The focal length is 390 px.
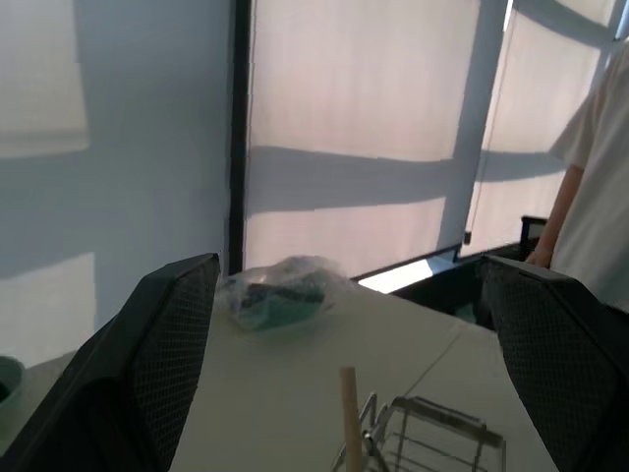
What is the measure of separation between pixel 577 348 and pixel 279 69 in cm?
100.8

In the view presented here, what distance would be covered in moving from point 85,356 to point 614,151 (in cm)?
112.0

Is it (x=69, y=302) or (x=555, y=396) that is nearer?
(x=555, y=396)

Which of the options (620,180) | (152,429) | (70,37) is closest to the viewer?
(152,429)

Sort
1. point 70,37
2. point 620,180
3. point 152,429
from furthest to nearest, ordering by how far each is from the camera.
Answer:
point 620,180, point 70,37, point 152,429

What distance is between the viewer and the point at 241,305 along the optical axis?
1.948ft

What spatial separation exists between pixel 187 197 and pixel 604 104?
1.000m

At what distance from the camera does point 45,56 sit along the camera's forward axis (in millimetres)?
611

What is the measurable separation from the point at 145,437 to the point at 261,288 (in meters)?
0.550

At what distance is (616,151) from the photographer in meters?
0.878

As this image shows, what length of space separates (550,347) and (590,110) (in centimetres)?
111.6

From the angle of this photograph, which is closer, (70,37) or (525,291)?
(525,291)

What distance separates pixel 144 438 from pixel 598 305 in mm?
82

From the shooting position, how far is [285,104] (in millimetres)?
1008

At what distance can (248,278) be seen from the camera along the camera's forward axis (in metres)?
0.635

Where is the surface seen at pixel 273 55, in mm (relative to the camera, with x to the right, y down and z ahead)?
(-95, -446, 938)

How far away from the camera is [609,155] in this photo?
0.884 meters

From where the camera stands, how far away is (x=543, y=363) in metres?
0.075

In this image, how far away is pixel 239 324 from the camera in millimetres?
607

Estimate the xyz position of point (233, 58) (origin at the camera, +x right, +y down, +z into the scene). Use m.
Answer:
(-0.180, -0.409, 0.874)

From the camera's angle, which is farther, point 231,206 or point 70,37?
point 231,206

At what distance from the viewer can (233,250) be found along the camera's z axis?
1002mm

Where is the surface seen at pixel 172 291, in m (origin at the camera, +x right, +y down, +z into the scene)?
(-0.027, 0.010, 0.073)
